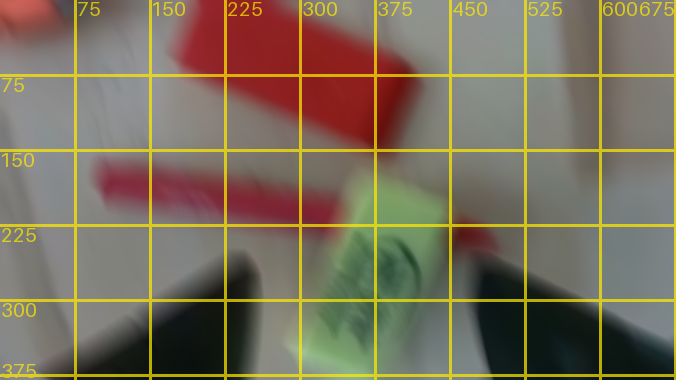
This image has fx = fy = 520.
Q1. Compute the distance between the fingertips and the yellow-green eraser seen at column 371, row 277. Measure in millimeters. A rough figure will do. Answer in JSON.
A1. {"estimate_mm": 3}

